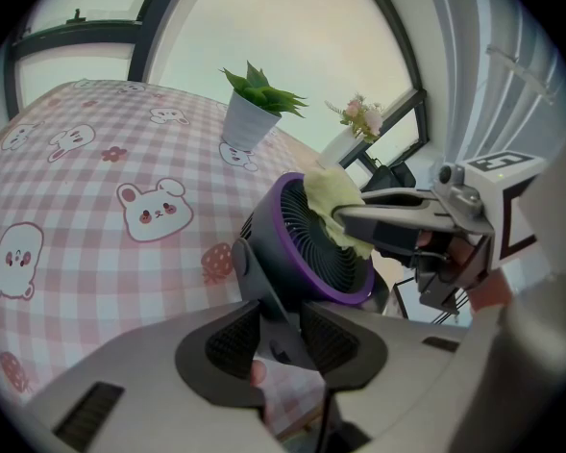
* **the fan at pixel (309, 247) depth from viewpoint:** 14 cm.
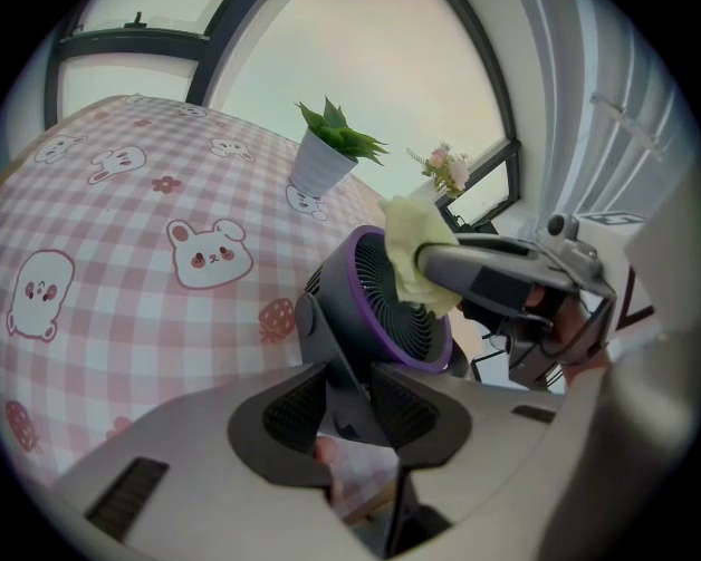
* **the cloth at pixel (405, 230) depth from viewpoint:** 11 cm.
